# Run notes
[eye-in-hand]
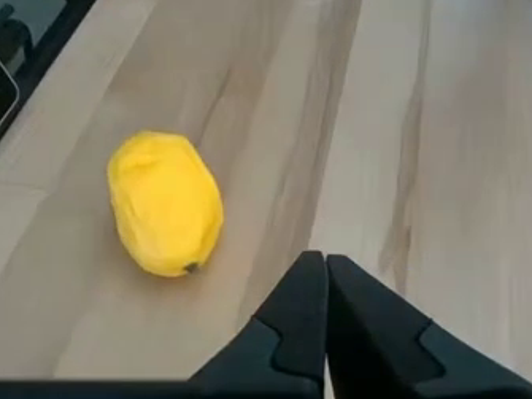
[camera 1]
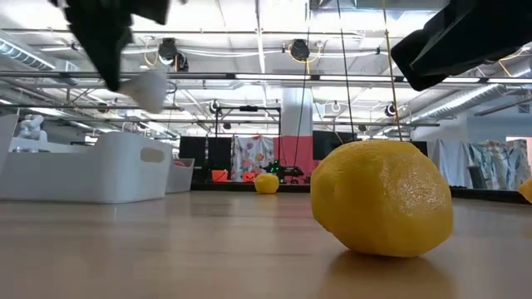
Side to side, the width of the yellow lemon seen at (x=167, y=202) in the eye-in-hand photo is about 46mm.
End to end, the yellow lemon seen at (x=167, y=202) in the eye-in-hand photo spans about 66mm.
